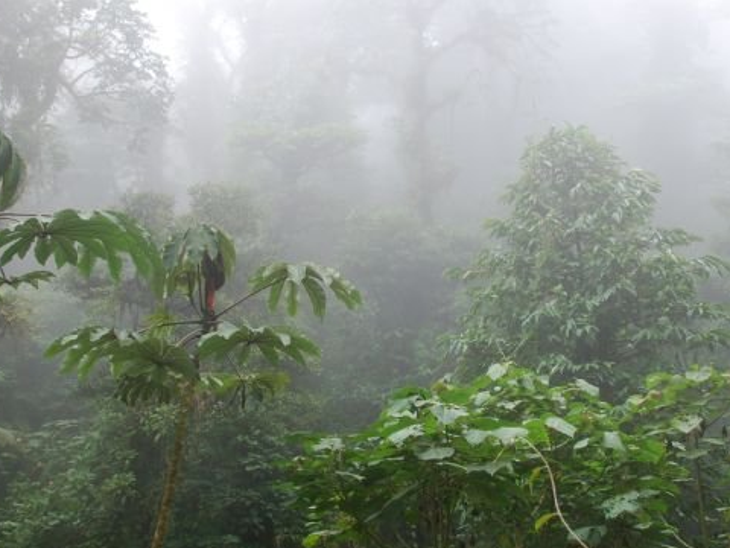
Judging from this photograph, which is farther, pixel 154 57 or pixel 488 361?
pixel 154 57

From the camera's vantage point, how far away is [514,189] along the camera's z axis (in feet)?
26.0

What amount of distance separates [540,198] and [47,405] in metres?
8.76

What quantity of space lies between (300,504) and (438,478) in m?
0.44

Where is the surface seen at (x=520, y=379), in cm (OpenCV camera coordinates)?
(60, 40, 257)

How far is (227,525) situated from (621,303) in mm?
4493

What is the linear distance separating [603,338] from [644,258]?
0.95 metres

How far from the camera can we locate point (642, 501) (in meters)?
2.09

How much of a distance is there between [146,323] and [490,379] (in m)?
1.62

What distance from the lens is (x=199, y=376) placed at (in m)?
2.51

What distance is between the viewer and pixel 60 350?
8.29 ft

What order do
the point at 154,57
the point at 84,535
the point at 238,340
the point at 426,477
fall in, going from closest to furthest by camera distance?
the point at 426,477 → the point at 238,340 → the point at 84,535 → the point at 154,57

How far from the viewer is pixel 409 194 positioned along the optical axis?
19459 mm

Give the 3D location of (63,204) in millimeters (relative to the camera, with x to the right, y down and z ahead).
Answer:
(-9905, -2293, 22571)

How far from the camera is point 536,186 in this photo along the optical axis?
25.5 feet

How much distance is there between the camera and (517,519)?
2329 millimetres

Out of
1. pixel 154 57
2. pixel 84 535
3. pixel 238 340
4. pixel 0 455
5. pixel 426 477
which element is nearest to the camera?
pixel 426 477

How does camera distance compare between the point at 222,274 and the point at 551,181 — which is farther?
the point at 551,181

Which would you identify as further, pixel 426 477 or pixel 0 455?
pixel 0 455

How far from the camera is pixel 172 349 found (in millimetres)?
2434

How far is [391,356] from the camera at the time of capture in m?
12.3

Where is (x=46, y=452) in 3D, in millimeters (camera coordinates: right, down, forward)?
(-3878, 2175, 8480)

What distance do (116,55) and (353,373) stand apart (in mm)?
8796
